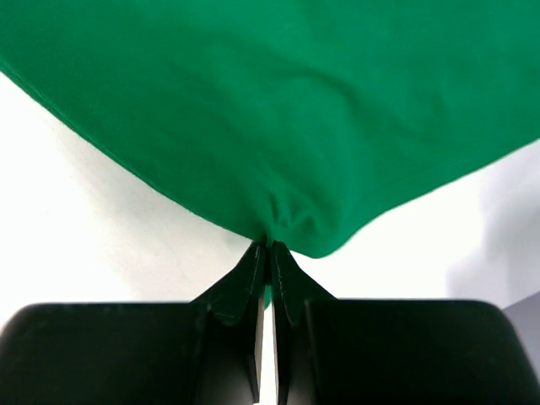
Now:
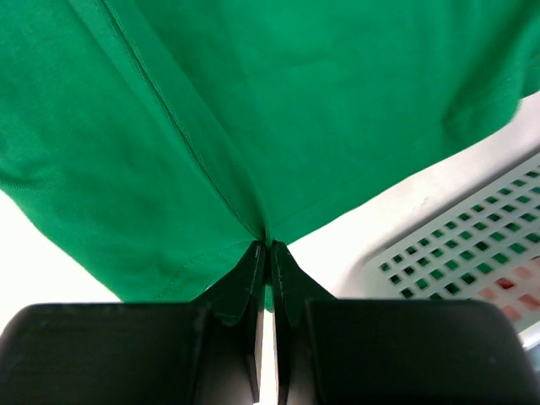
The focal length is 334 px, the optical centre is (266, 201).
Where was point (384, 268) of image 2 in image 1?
out of view
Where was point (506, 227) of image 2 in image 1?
out of view
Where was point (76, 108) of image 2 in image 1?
out of view
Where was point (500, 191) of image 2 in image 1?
out of view
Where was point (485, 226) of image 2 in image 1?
out of view
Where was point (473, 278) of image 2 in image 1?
out of view
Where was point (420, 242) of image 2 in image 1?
out of view
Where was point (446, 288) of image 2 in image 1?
out of view
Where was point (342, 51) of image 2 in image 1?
out of view
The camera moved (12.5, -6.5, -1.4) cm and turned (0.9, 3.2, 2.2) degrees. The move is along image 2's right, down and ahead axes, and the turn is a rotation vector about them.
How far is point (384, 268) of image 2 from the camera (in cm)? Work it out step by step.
Match in image 1: out of view, so can't triangulate
Depth by eye: about 22.4 cm
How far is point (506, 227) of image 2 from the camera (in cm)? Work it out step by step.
Match in image 1: out of view, so can't triangulate
Depth by eye: about 19.5 cm
